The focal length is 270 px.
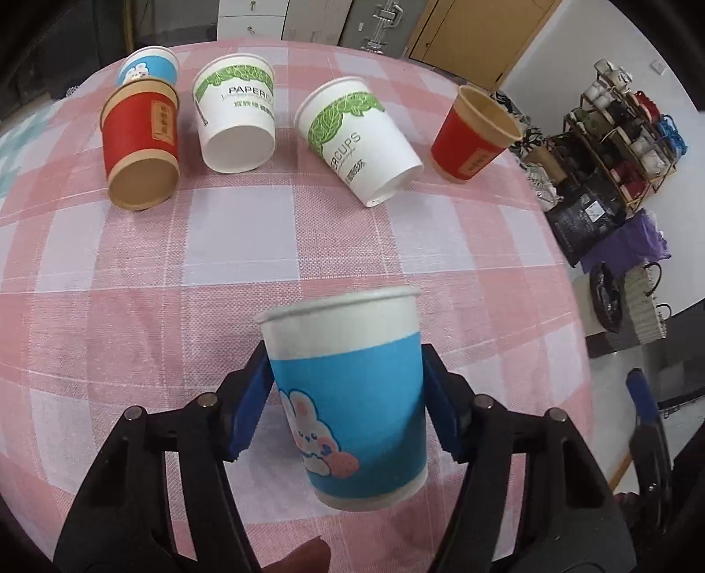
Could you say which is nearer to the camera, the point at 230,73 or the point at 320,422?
the point at 320,422

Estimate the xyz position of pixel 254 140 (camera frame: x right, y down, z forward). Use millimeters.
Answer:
(-61, -93, 160)

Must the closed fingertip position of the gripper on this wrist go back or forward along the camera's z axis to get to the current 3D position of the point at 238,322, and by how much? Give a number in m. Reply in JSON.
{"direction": "forward", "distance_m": 0.019}

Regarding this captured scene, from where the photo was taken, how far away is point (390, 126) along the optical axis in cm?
16.4

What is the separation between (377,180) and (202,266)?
12.6 cm

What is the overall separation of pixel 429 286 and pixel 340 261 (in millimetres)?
69

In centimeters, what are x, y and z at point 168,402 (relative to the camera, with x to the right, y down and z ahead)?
(-10.2, 7.2, 11.9)

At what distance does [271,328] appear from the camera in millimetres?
85

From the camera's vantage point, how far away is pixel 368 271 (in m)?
0.186

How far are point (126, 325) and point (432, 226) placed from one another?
24.0cm

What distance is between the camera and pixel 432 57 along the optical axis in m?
1.522

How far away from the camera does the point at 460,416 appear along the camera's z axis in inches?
2.59

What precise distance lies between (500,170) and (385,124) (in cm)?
22.9

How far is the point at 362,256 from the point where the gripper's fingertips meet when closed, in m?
0.077

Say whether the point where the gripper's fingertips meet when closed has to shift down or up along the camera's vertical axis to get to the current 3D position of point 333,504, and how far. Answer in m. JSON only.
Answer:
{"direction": "down", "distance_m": 0.054}

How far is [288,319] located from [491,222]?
0.809ft

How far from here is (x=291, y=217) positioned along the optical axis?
0.185 m

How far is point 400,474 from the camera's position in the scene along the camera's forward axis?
0.251 ft

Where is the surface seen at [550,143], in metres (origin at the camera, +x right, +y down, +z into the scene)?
(1.400, -0.914, 1.283)

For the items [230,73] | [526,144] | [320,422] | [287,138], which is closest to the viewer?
[320,422]

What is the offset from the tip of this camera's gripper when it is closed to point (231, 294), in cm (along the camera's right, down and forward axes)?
(-6.9, -2.5, 2.4)

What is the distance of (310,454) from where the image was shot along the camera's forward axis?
0.082 meters

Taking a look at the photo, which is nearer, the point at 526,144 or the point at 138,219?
the point at 138,219

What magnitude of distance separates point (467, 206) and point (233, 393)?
0.837 feet

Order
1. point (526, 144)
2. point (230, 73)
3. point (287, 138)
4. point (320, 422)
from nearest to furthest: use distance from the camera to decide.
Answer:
1. point (320, 422)
2. point (230, 73)
3. point (287, 138)
4. point (526, 144)

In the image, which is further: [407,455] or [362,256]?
[362,256]

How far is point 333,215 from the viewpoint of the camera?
195 millimetres
